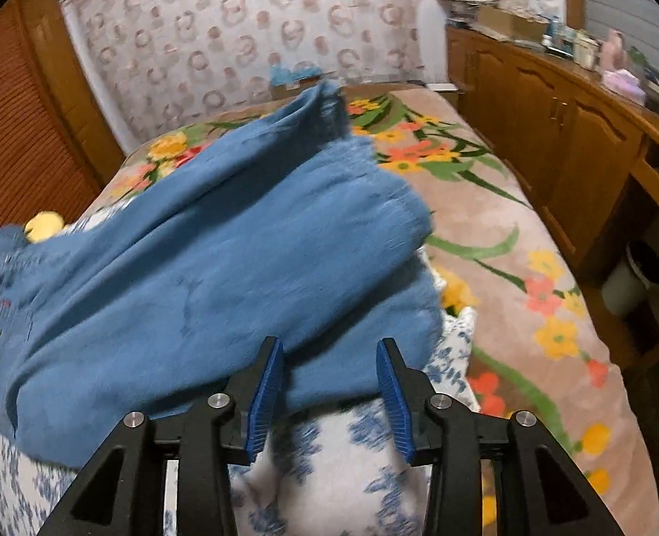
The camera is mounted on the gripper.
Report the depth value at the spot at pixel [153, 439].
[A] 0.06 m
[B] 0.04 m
[A]
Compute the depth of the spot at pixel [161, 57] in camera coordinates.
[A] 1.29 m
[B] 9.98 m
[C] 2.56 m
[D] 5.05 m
[A]
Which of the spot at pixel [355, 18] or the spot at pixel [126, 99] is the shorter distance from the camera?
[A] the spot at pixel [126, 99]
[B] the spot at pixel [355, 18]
[B]
